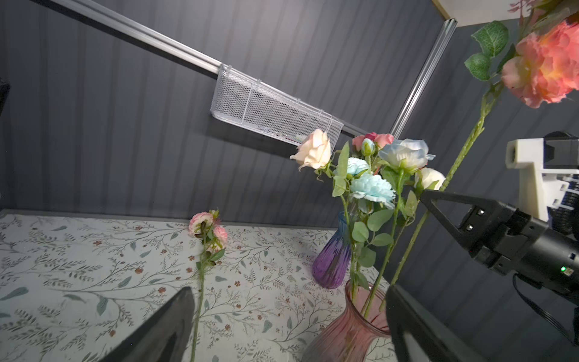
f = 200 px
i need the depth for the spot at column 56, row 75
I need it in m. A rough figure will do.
0.44 m.
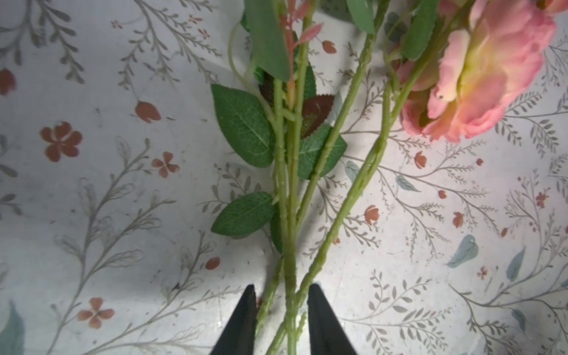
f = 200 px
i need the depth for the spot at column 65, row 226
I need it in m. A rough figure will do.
0.10 m.
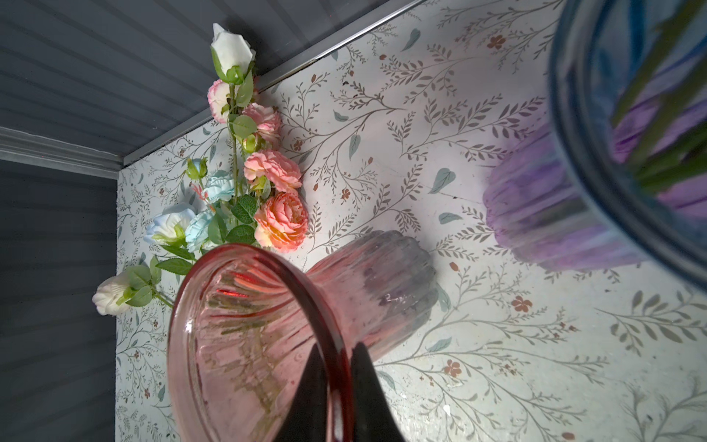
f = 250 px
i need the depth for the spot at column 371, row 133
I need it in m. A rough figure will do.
0.31 m.
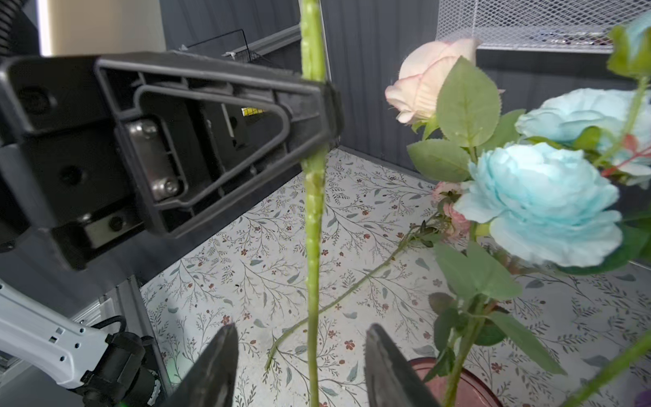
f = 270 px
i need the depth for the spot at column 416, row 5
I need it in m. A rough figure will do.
0.57 m.
